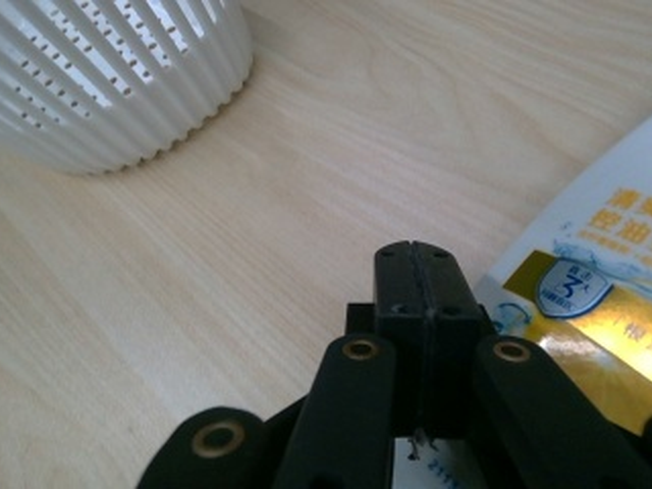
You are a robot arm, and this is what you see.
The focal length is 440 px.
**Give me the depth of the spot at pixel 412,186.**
5.8 in.

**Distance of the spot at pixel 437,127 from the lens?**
6.1 in.

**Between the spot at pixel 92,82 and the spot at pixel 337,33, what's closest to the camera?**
The spot at pixel 92,82.

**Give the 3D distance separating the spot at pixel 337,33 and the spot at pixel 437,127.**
2.6 in.

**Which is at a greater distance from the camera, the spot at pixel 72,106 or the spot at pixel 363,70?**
The spot at pixel 363,70.

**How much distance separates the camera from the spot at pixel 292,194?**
6.3 in.

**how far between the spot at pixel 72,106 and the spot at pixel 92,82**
0.5 in.

